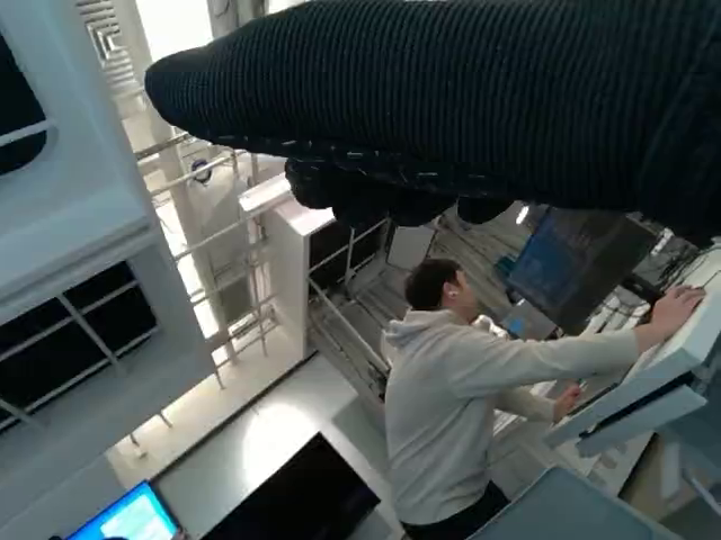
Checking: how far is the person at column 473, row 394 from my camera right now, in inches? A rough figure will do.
It's 40 inches away.
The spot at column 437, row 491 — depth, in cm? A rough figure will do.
Depth: 112 centimetres.
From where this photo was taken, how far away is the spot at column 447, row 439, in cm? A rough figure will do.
That's 110 centimetres.
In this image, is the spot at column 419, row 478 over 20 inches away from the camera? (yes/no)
Yes.
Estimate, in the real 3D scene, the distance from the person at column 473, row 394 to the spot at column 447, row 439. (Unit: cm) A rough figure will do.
About 16 centimetres, straight-line.
